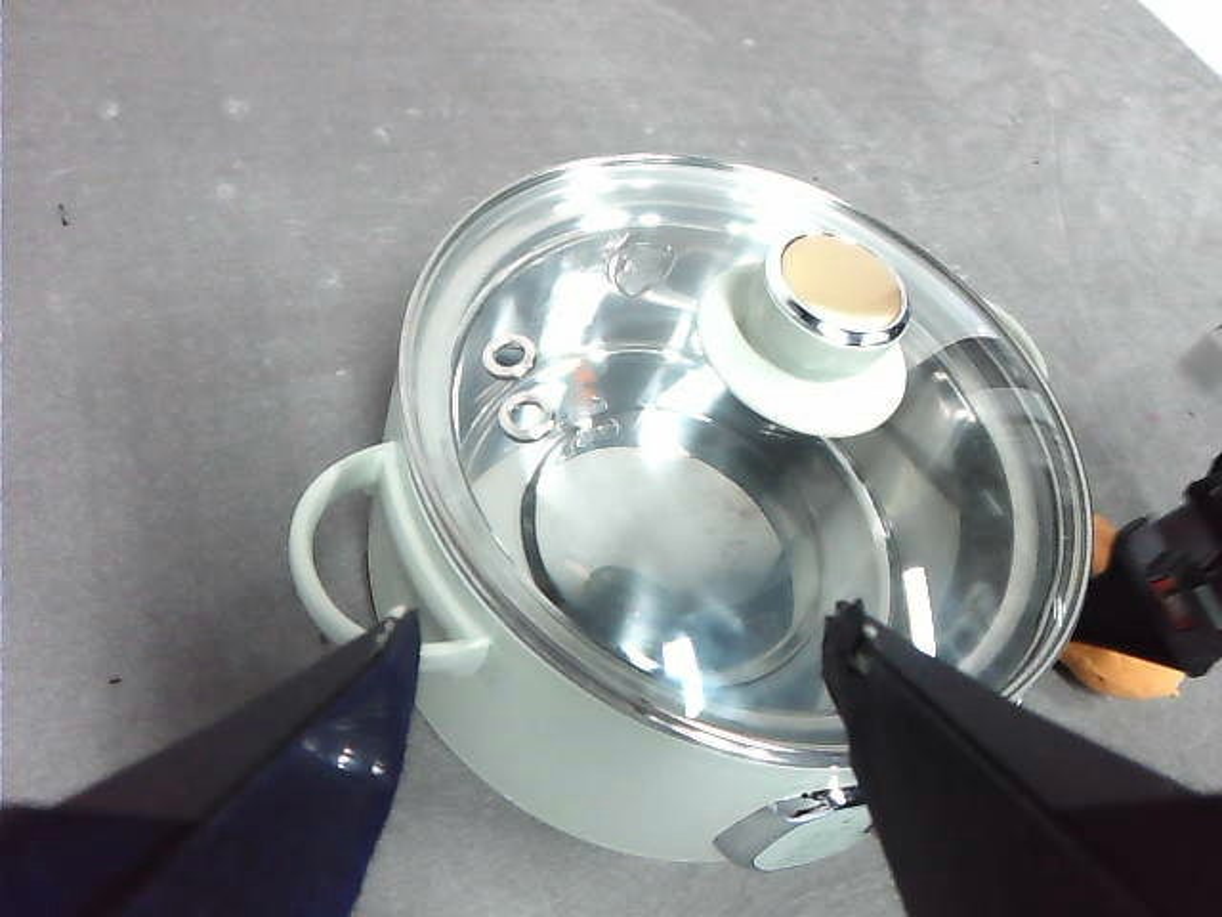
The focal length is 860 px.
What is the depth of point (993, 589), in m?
0.301
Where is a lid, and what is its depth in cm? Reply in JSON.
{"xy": [743, 459], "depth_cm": 41.7}
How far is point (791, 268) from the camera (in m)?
0.249
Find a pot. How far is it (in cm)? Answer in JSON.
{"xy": [573, 763], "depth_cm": 26.1}
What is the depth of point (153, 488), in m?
0.368
